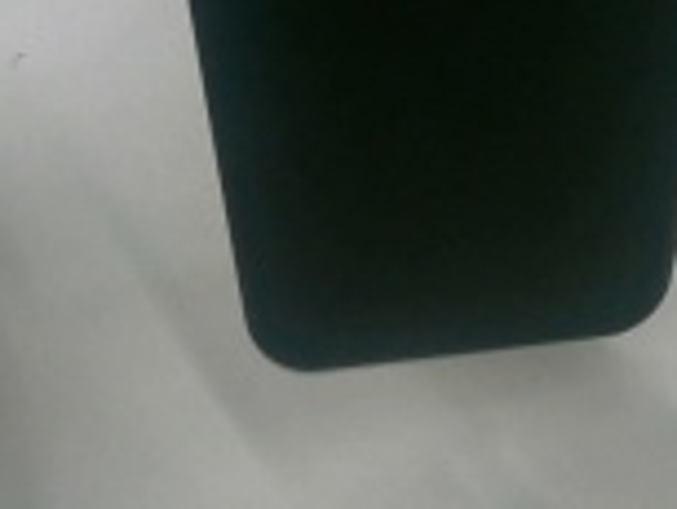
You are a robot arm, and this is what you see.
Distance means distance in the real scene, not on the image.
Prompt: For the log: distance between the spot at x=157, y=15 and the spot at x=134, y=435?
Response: approx. 0.166 metres

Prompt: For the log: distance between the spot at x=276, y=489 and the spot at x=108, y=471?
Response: approx. 0.044 metres

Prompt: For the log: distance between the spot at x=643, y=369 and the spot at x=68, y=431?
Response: approx. 0.137 metres

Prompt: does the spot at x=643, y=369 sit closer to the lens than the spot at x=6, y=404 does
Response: yes

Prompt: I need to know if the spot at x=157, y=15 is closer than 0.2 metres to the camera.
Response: no

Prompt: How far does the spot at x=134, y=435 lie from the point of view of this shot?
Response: approx. 0.233 metres

